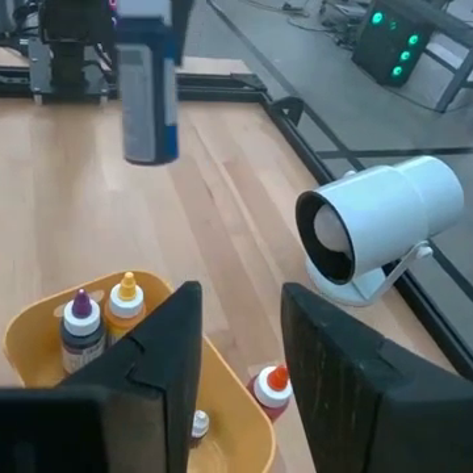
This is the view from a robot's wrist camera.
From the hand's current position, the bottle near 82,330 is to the left.
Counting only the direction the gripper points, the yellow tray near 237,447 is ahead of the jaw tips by 16.6 cm.
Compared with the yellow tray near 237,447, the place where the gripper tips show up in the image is higher.
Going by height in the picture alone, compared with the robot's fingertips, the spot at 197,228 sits higher.
